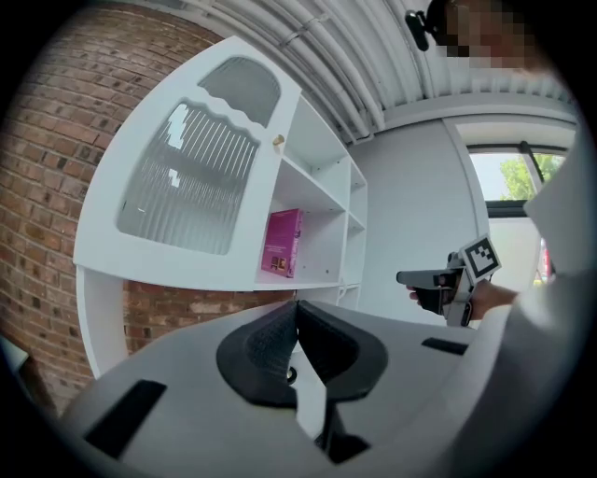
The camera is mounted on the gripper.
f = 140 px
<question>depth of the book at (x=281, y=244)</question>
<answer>50.4 centimeters</answer>
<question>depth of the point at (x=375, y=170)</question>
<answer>114.9 centimeters</answer>
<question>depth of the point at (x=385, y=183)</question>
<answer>106.3 centimeters</answer>
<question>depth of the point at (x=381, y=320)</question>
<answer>7.1 centimeters</answer>
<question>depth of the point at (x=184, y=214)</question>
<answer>17.8 centimeters</answer>
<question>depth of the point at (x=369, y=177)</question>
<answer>117.6 centimeters</answer>
